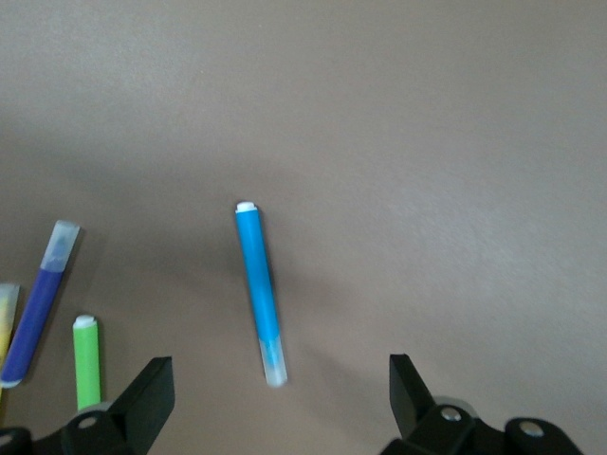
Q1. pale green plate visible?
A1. nope

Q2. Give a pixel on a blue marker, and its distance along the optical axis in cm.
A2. column 259, row 289, 25.8 centimetres

